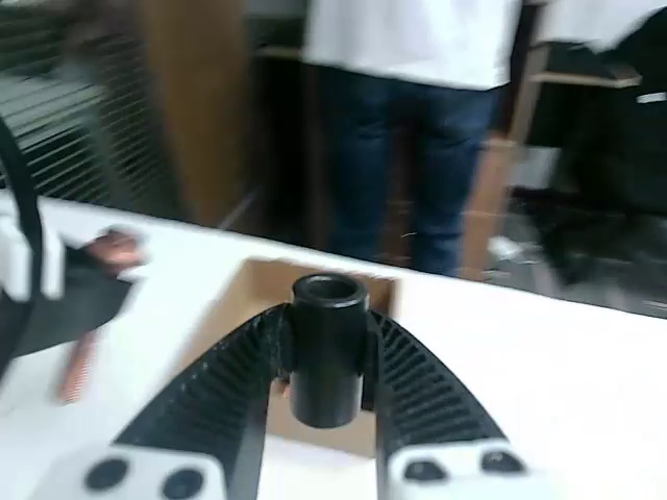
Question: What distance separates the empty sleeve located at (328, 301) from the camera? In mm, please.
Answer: 122 mm.

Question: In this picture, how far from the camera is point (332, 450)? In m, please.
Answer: 0.346 m.

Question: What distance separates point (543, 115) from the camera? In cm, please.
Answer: 175.5 cm.

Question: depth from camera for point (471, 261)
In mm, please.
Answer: 1337 mm.

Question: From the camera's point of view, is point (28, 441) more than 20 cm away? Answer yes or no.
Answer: Yes.

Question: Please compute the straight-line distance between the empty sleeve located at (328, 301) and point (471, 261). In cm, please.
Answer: 127.0 cm.

